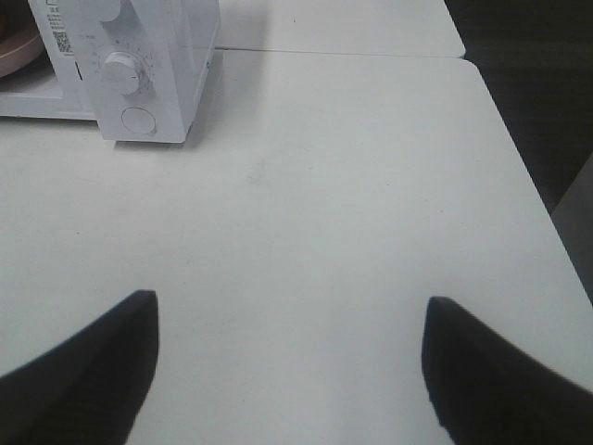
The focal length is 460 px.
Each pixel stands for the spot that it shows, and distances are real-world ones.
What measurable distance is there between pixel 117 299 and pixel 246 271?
0.11m

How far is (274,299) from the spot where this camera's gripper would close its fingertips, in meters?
0.29

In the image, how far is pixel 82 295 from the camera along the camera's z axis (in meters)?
0.40

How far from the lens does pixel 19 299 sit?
399mm

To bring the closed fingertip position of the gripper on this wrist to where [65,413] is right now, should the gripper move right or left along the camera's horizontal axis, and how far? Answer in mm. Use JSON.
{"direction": "left", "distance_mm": 34}

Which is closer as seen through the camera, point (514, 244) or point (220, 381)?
point (220, 381)

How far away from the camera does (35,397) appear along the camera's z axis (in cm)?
6.8

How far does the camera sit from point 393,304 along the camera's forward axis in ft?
1.32

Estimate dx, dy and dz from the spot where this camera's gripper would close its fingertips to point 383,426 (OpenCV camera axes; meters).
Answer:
(0.062, 0.127, 0.214)

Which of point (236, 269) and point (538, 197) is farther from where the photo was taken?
point (538, 197)

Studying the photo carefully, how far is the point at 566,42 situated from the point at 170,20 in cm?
224.7

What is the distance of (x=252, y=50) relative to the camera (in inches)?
27.33

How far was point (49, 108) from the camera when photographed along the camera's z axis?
49.6 cm

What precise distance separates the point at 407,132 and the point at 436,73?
0.489ft

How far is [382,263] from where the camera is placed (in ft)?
1.42

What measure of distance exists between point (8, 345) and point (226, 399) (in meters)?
0.18

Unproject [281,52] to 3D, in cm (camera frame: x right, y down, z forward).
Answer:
(-2.3, -22.8, 69.1)

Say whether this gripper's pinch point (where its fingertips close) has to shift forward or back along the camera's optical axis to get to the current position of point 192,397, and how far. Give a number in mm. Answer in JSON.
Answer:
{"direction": "forward", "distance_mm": 225}

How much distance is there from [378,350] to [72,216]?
32.0 cm

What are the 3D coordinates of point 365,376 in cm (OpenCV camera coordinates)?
(5.3, 13.2, 35.8)

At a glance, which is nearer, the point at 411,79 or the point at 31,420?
the point at 31,420

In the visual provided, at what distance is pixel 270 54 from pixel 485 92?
308 mm

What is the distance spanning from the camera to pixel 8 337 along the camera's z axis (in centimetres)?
37.6

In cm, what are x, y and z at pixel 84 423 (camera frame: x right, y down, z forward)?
(-3.5, 3.6, 7.7)

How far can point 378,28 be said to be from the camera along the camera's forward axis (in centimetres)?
74.9

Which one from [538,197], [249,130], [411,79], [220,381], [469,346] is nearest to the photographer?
[469,346]

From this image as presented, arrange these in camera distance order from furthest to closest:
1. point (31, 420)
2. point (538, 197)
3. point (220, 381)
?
point (538, 197), point (220, 381), point (31, 420)
